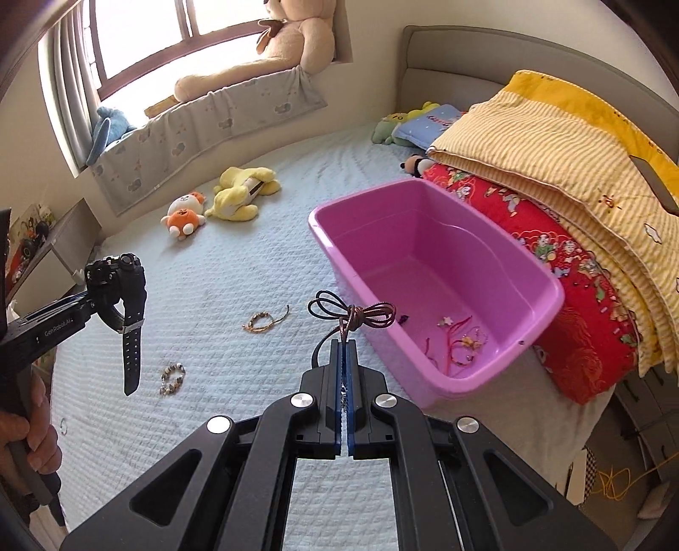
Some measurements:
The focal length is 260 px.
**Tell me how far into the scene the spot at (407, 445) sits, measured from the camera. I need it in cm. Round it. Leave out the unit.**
6

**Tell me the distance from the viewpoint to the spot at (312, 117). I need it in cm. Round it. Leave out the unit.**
108

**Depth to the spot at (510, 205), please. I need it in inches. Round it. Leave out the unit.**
14

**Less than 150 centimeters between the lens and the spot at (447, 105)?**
yes

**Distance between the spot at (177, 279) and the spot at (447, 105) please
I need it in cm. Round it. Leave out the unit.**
119

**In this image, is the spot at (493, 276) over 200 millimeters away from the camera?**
yes

